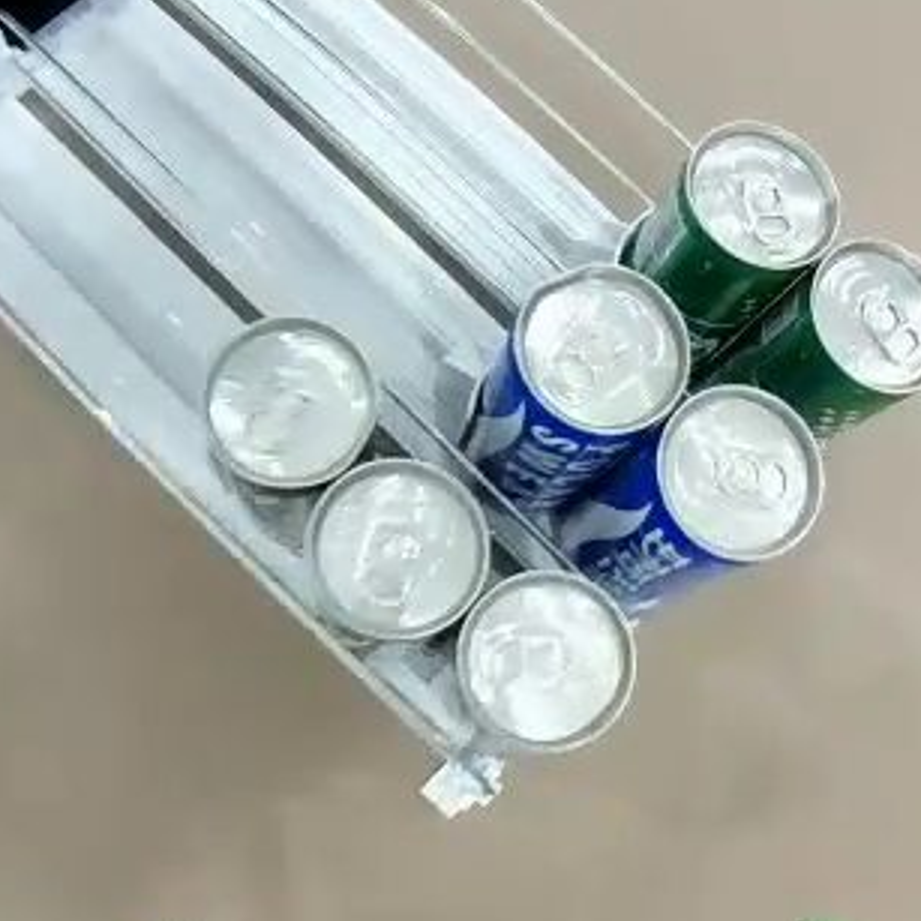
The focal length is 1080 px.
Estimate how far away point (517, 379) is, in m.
0.299
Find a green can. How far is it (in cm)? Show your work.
Position in the image: (859, 337)
Opposite edges: (792, 292), (892, 404)
Span in pixels = sqrt((892 - 792)^2 + (404 - 292)^2) = 150 px
True span: about 4.6 cm
Depth = focal length * true span / span in pixels = 1080 * 4.6 / 150 = 33.1 cm
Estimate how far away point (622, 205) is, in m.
0.456
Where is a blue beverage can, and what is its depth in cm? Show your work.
Position in the image: (592, 367)
Opposite edges: (517, 320), (628, 446)
Span in pixels = sqrt((628 - 517)^2 + (446 - 320)^2) = 168 px
True span: about 4.7 cm
Depth = focal length * true span / span in pixels = 1080 * 4.7 / 168 = 30.2 cm
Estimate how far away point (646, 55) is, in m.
0.466
